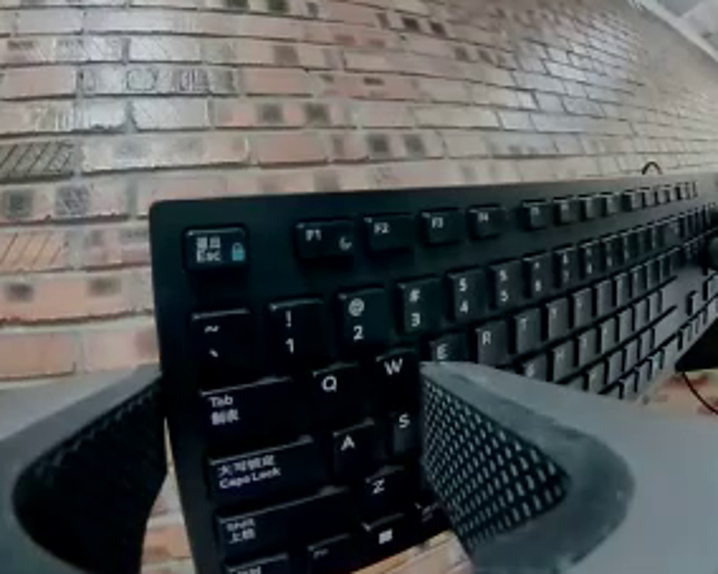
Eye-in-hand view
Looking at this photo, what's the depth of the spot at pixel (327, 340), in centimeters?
I'd estimate 9.6cm.
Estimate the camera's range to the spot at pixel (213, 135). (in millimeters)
Close to 479mm.
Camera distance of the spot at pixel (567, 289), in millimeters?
Maybe 132mm.
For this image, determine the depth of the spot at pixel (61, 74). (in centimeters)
That's 37.8cm.
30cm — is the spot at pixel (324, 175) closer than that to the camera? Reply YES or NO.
NO
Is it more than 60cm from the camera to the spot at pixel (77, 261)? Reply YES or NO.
NO
